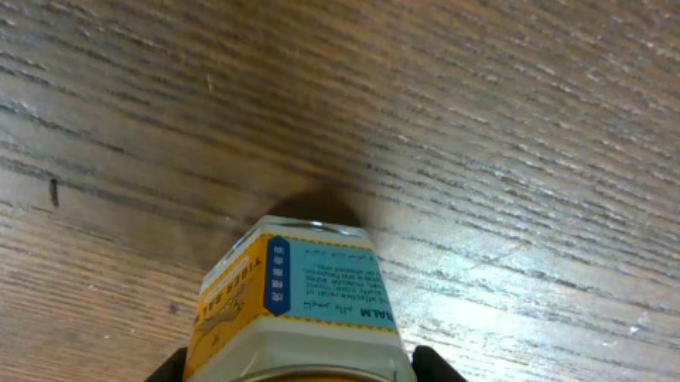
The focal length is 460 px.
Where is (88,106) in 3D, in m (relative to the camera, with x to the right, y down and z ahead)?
(-0.046, -0.015, 0.081)

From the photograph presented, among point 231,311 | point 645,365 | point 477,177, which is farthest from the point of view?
point 645,365

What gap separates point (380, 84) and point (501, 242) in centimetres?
4.7

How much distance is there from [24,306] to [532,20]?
0.123m

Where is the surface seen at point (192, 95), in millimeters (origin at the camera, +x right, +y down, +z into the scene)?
(-27, -17, 82)

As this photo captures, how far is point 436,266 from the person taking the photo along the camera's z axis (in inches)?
4.22

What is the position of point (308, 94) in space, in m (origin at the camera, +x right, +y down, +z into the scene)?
(-0.006, -0.018, 0.085)

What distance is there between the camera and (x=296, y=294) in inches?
2.91

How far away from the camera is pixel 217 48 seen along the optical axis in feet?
0.259

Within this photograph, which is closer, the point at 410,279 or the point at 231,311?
the point at 231,311

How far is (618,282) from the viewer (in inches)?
4.54

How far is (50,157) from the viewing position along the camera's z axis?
0.085 metres

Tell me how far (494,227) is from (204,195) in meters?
0.063

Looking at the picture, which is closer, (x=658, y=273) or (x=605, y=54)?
(x=605, y=54)

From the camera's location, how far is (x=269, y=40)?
7.9 centimetres

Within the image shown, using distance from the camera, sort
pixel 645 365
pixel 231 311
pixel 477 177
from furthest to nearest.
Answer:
pixel 645 365
pixel 477 177
pixel 231 311

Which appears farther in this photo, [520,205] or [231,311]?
[520,205]

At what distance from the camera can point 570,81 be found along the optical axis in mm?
89

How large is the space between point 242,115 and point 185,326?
2.23 inches

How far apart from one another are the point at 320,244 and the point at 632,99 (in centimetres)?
6.6

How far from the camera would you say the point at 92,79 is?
0.079 meters

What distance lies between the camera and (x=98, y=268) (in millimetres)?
98

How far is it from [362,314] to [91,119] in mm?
61
